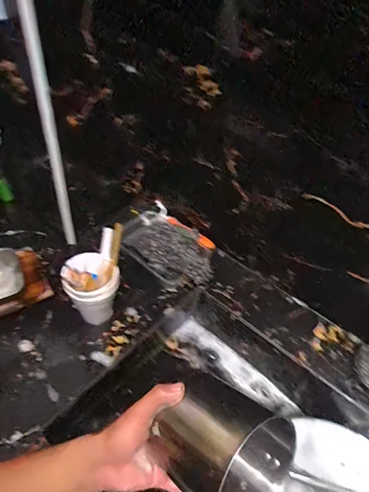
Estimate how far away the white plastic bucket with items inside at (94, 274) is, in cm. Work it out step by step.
Opposite edges: (104, 227), (99, 324)
True size: about 15.5 cm
Size in pixels = sqrt((104 - 99)^2 + (324 - 227)^2) = 97 px
Focal length: about 360 px
Depth = focal length * true size / size in pixels = 360 * 15.5 / 97 = 57.5 cm
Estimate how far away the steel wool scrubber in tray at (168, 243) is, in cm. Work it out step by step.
Opposite edges: (131, 219), (209, 279)
True size: about 19.1 cm
Size in pixels = sqrt((209 - 131)^2 + (279 - 219)^2) = 98 px
Depth = focal length * true size / size in pixels = 360 * 19.1 / 98 = 70.2 cm
